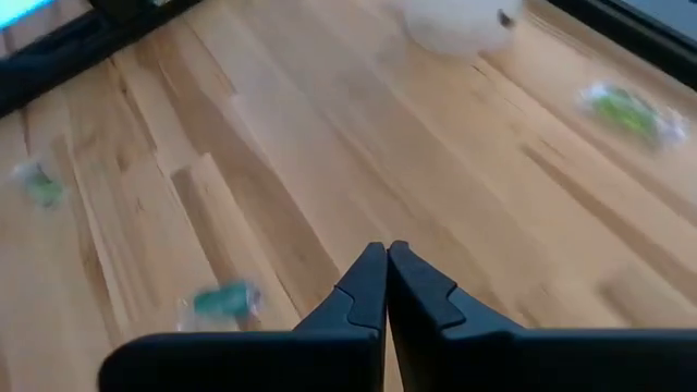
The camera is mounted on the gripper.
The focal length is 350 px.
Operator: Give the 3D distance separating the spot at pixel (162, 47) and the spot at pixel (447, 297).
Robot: It's about 48.2cm.
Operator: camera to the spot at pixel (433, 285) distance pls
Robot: It's roughly 7.4cm from the lens.
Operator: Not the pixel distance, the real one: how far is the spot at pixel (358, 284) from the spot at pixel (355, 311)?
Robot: Close to 1.1cm.
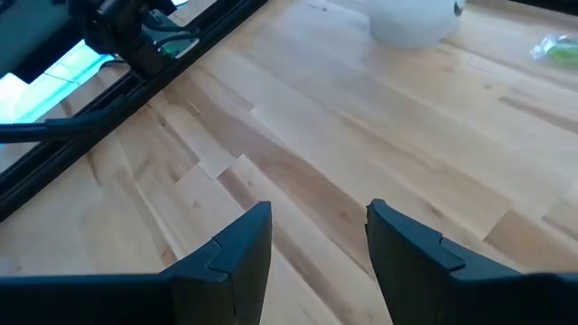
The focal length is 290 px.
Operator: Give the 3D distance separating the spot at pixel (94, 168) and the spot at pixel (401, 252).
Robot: It's about 48.3cm.
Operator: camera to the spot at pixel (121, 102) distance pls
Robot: It's roughly 45.7cm from the lens.
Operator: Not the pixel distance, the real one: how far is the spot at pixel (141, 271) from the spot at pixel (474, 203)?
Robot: Close to 34.8cm.
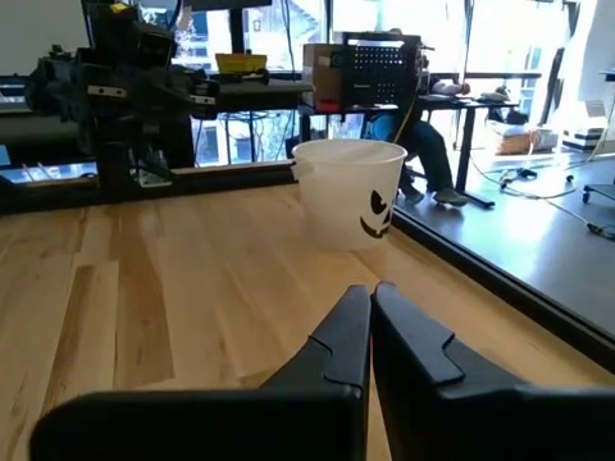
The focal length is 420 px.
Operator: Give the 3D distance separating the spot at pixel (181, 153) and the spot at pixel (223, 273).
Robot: It's about 64.2cm.
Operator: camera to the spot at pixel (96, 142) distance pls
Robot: It's roughly 64.5cm from the lens.
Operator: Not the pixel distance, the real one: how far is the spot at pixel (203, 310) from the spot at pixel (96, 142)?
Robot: Close to 38.1cm.
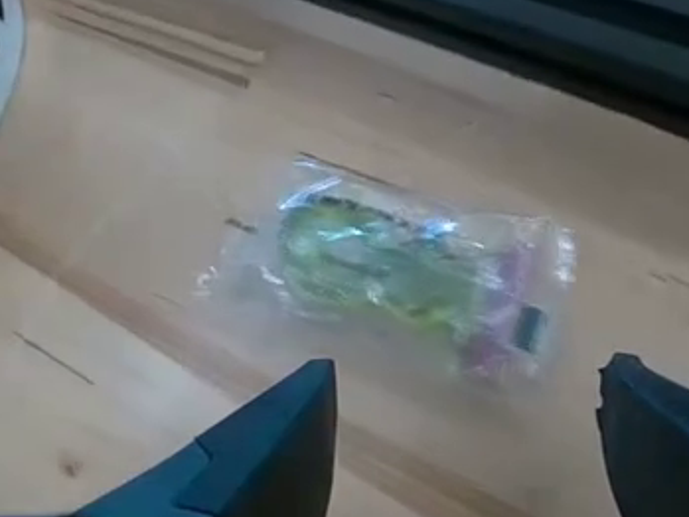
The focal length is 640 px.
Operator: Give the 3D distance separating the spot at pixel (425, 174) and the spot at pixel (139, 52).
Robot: It's about 9.4cm.
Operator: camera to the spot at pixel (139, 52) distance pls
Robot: It's roughly 18.8cm from the lens.
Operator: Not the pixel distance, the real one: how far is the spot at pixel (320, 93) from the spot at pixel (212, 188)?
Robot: Close to 3.6cm.
